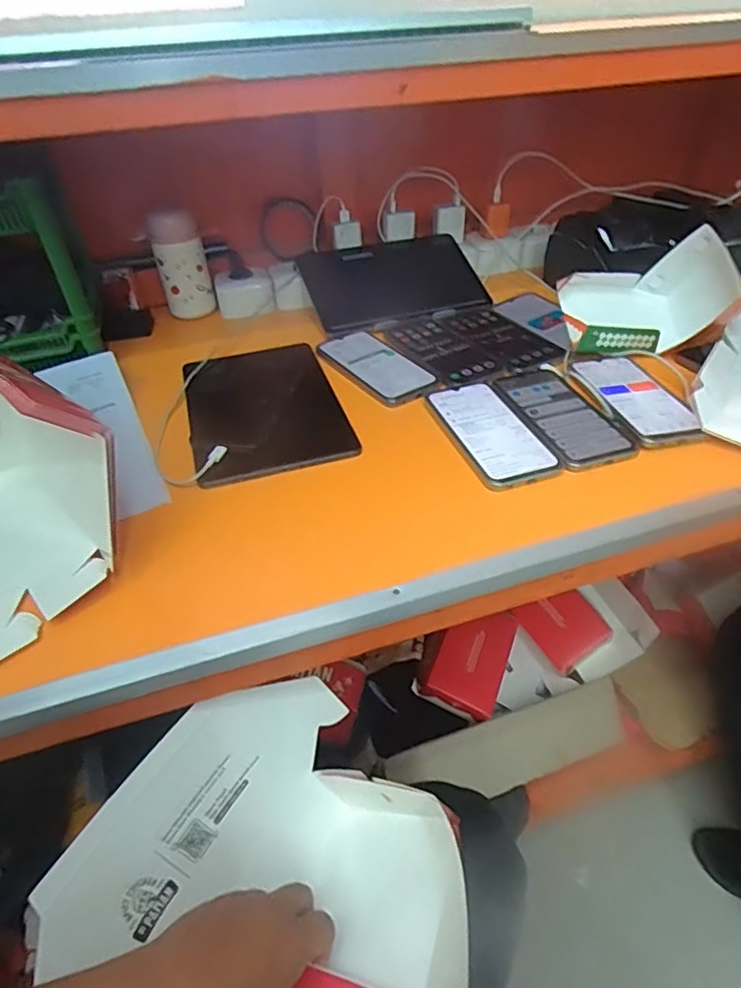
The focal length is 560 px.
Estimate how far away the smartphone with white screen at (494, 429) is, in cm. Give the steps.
Edge pixels: (449, 389), (532, 481)
True size across the view ≈ 12.7 cm
Apparent size = √((532 - 449)² + (481 - 389)²) = 124 px
Distance from the camera = focal length · true size / apparent size = 560 · 12.7 / 124 = 57.4 cm
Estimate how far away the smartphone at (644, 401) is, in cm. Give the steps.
Edge pixels: (573, 362), (701, 435)
True size across the view ≈ 16.1 cm
Apparent size = √((701 - 573)² + (435 - 362)²) = 147 px
Distance from the camera = focal length · true size / apparent size = 560 · 16.1 / 147 = 61.3 cm
